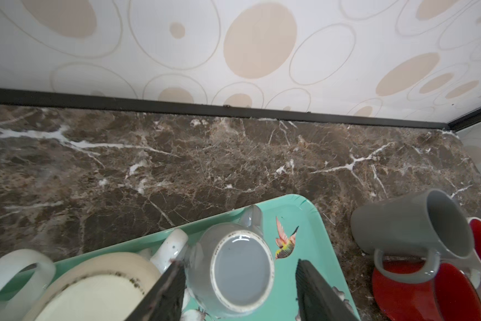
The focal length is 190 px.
**If the gripper moved sideways into the mug at (416,224), which side of the gripper, left or right, would lead into the contact, as the camera sees it?**
right

**Would you agree or disagree that, from the camera's view, the mug at (416,224) is not on the gripper's left?**
agree

